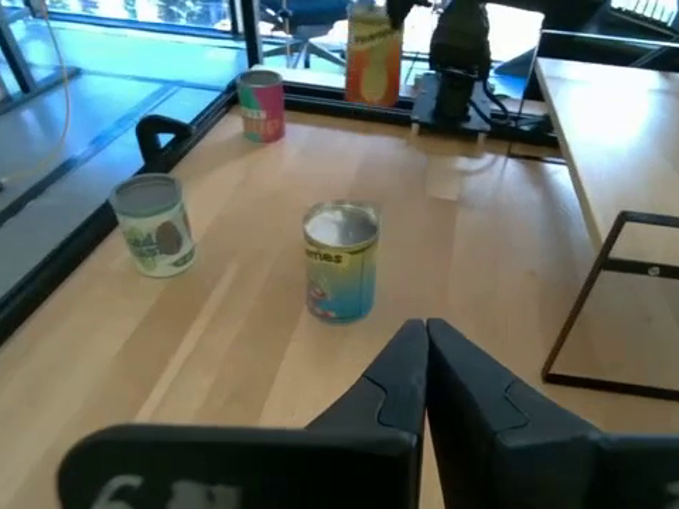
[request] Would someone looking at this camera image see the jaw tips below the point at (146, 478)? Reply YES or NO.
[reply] NO
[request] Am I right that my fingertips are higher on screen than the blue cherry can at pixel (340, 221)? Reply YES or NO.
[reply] NO
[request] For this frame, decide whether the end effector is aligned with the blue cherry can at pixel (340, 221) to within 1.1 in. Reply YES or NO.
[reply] NO
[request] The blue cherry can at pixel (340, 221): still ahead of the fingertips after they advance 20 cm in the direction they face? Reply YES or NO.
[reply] YES
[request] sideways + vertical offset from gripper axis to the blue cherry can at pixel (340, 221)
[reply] left: 1.8 in and down: 2.0 in
